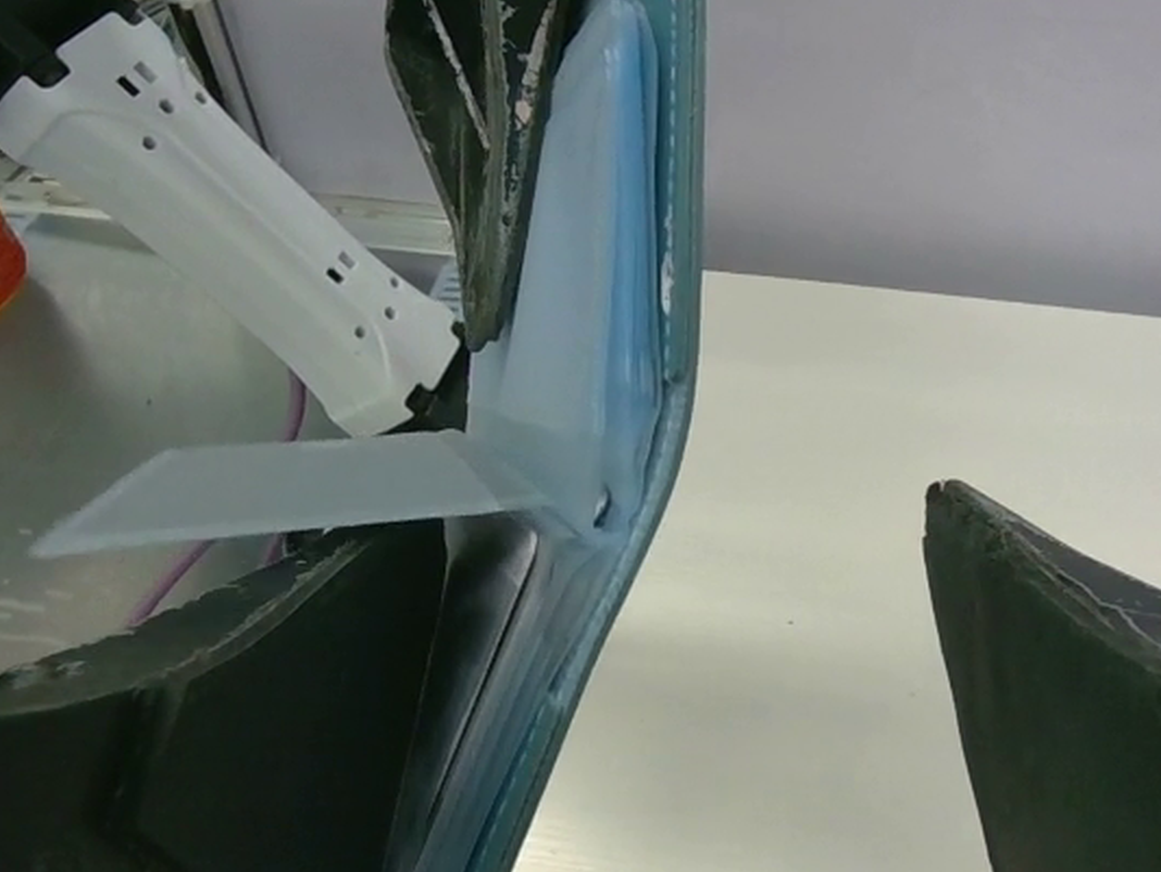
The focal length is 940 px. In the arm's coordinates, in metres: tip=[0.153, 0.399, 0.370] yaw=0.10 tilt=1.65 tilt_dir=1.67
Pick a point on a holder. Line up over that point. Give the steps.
Holder: pixel (614, 346)
Going straight down, the gripper lands at: (683, 498)
Offset right in the image ≈ -0.011 m
Offset up in the image ≈ -0.005 m (measured parallel to the ground, though from here the point appears above the landing spot)
Image right, in the arm's axes = (cos(yaw), sin(yaw)) = (cos(0.10), sin(0.10)) = (0.995, 0.100)
Image up, in the arm's axes = (-sin(yaw), cos(yaw)) = (-0.100, 0.995)
Move = offset right × image right + offset up × image up = -0.011 × (0.995, 0.100) + (-0.005) × (-0.100, 0.995) = (-0.010, -0.006) m
New position = tip + move = (0.153, 0.399) + (-0.010, -0.006) = (0.143, 0.393) m
Length of the move = √((-0.010)² + (-0.006)²) = 0.012 m
Lined up before moving (within 0.02 m)? 0.012 < 0.02, so yes
